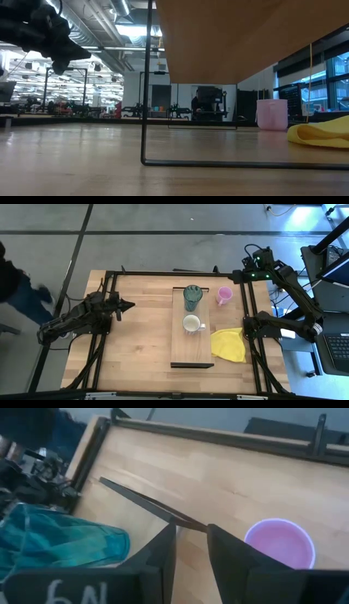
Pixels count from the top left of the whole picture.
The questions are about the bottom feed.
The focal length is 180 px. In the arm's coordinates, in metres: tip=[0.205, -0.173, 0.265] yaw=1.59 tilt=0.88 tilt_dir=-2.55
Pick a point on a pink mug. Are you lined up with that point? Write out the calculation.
Pink mug: at (279, 543)
Spot straight below the gripper: (263, 558)
Offset right in the image: about 0.032 m
Offset up in the image: about 0.025 m
Image right, in the arm's axes = (cos(yaw), sin(yaw)) = (cos(1.59), sin(1.59)) = (-0.019, 1.000)
Image up, in the arm's axes = (-sin(yaw), cos(yaw)) = (-1.000, -0.019)
Move = offset right * image right + offset up * image up = 0.032 * (-0.019, 1.000) + 0.025 * (-1.000, -0.019) = (-0.026, 0.032) m
Target = tip + move = (0.205, -0.173) + (-0.026, 0.032) = (0.179, -0.141) m
Distance to move = sqrt((-0.026)^2 + 0.032^2) = 0.041 m
Lined up (within 0.02 m)? 0.041 >= 0.02, so no
